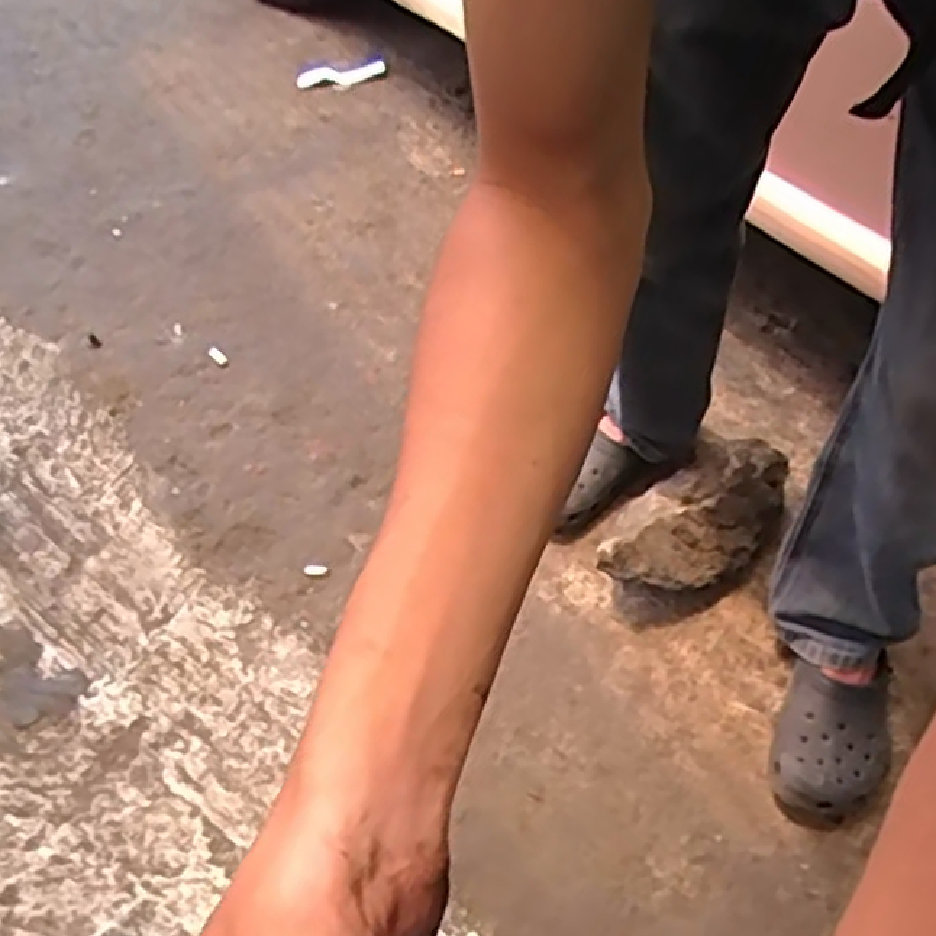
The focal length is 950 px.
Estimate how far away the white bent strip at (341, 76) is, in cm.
173.5
